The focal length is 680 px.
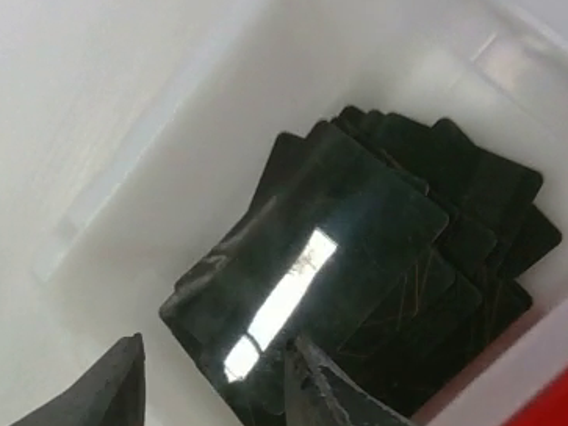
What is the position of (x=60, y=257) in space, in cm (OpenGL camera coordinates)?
(-6.5, -1.3, -19.1)

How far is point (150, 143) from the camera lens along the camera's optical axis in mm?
185

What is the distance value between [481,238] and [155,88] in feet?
0.466

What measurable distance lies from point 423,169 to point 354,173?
0.071 feet

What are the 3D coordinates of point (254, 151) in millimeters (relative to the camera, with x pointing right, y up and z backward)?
(-10, 20, -227)

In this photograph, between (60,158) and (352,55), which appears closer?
(352,55)

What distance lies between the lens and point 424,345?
0.694ft

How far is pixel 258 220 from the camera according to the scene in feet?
0.762

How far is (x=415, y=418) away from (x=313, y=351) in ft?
0.311

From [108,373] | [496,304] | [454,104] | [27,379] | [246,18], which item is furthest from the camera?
[27,379]

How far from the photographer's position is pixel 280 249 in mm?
227

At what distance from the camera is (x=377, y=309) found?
0.705 feet

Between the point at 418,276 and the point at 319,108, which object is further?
the point at 319,108

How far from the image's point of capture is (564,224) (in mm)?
213

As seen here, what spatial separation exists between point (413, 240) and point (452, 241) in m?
0.012

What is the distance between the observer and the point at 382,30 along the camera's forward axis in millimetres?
225

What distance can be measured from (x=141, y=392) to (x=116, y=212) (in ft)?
0.241

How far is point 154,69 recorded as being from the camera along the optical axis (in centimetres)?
27.9

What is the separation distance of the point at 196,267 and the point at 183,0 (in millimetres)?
111

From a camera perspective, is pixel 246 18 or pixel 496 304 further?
pixel 496 304

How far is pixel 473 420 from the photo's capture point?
15.0cm

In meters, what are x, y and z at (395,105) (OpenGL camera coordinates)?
(0.037, 0.036, -0.238)

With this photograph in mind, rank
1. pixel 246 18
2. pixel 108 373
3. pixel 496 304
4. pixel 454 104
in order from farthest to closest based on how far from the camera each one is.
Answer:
pixel 454 104, pixel 496 304, pixel 246 18, pixel 108 373
